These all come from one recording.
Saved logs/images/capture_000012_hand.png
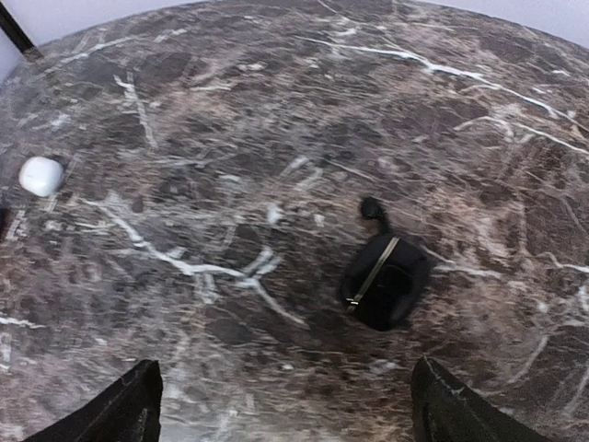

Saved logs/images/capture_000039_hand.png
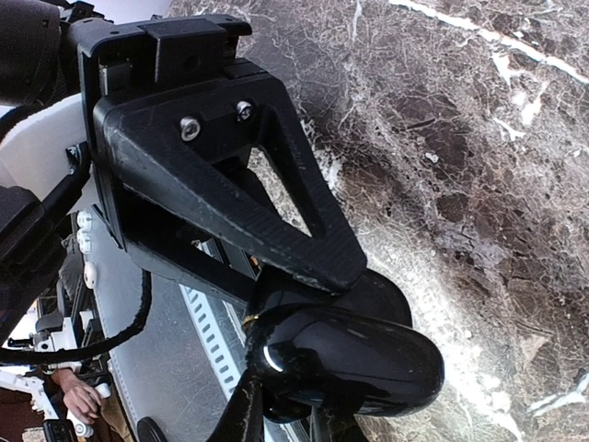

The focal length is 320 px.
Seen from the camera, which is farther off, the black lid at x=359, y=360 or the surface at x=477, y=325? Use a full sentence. Between the black lid at x=359, y=360 and the surface at x=477, y=325, the object deeper in the scene is the surface at x=477, y=325.
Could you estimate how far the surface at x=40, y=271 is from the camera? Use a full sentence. The photo places the surface at x=40, y=271 at a depth of 7.9 cm.
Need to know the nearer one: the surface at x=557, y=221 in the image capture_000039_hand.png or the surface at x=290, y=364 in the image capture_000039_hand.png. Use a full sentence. Comparing the surface at x=557, y=221 in the image capture_000039_hand.png and the surface at x=290, y=364 in the image capture_000039_hand.png, the smaller distance from the camera belongs to the surface at x=290, y=364 in the image capture_000039_hand.png.
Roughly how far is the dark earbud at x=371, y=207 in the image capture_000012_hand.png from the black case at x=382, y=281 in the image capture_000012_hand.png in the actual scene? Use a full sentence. The segment joining the dark earbud at x=371, y=207 in the image capture_000012_hand.png and the black case at x=382, y=281 in the image capture_000012_hand.png has a length of 5.2 cm.
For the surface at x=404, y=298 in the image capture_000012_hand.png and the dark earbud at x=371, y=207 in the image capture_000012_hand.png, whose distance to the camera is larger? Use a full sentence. When the surface at x=404, y=298 in the image capture_000012_hand.png and the dark earbud at x=371, y=207 in the image capture_000012_hand.png are compared by camera distance, the farther is the dark earbud at x=371, y=207 in the image capture_000012_hand.png.
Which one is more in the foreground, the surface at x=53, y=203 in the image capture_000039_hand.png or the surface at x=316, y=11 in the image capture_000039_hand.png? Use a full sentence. Between the surface at x=53, y=203 in the image capture_000039_hand.png and the surface at x=316, y=11 in the image capture_000039_hand.png, the one more in the foreground is the surface at x=53, y=203 in the image capture_000039_hand.png.
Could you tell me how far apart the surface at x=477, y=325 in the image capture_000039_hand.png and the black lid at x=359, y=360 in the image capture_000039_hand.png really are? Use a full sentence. As the crow flies, the surface at x=477, y=325 in the image capture_000039_hand.png to the black lid at x=359, y=360 in the image capture_000039_hand.png is 11.4 cm.
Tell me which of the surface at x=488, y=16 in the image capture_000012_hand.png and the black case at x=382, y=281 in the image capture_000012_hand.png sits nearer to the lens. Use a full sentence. Between the surface at x=488, y=16 in the image capture_000012_hand.png and the black case at x=382, y=281 in the image capture_000012_hand.png, the one more in the foreground is the black case at x=382, y=281 in the image capture_000012_hand.png.
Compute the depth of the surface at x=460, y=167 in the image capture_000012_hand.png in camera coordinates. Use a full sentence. In camera coordinates, the surface at x=460, y=167 in the image capture_000012_hand.png has a depth of 20.8 cm.
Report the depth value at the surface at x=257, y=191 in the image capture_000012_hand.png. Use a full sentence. The camera is separated from the surface at x=257, y=191 in the image capture_000012_hand.png by 22.4 cm.
